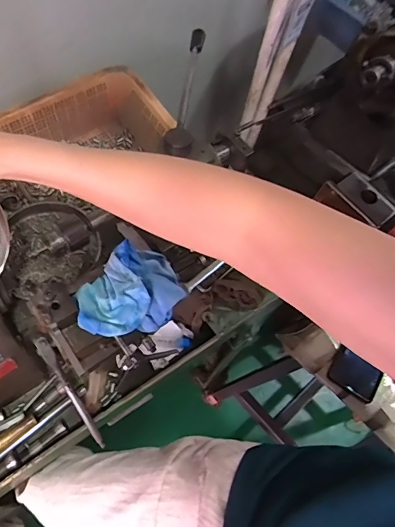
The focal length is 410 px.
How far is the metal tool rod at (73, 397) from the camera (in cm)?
56.2
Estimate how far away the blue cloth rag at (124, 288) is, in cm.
48.1
